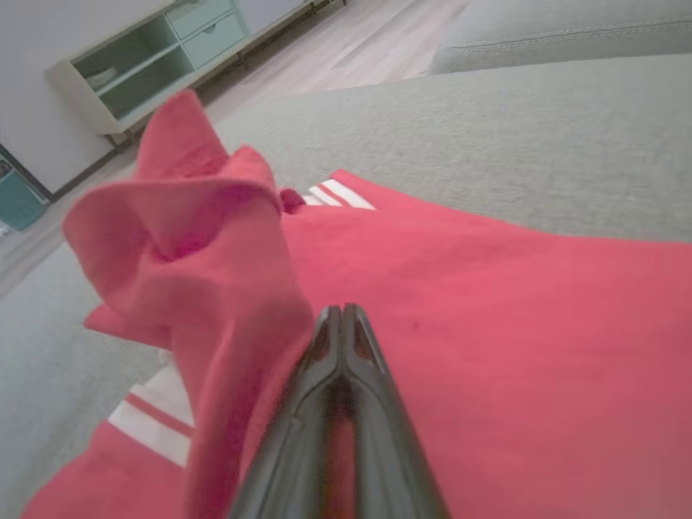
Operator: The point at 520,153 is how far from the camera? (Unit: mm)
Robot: The point at 520,153 has a depth from the camera of 183 mm.
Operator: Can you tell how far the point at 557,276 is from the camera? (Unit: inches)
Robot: The point at 557,276 has a depth from the camera of 4.0 in.
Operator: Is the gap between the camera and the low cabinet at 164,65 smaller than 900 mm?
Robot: no
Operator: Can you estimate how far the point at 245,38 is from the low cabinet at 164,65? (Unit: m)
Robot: The distance of the low cabinet at 164,65 from the point at 245,38 is about 0.510 m.
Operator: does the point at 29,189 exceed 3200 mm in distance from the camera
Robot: no
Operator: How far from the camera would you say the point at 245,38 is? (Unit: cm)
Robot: From the viewpoint of this photo, the point at 245,38 is 217.7 cm away.
